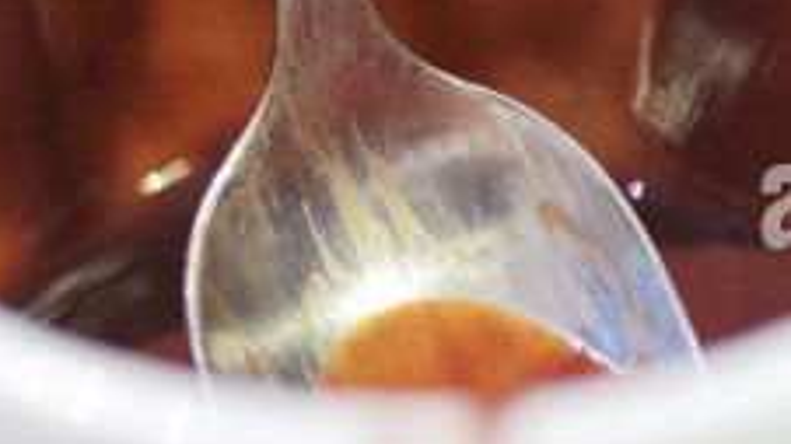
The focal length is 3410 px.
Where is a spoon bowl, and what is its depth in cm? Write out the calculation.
Pixel: (404, 208)
Edge pixels: (229, 159), (670, 284)
Span in pixels = √((670 − 229)² + (284 − 159)²) = 458 px
Real span ≈ 3.0 cm
Depth = focal length × real span ÷ span in pixels = 3410 × 3.0 ÷ 458 = 22.3 cm
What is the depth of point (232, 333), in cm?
21.5
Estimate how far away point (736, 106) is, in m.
0.24
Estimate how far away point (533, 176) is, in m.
0.23
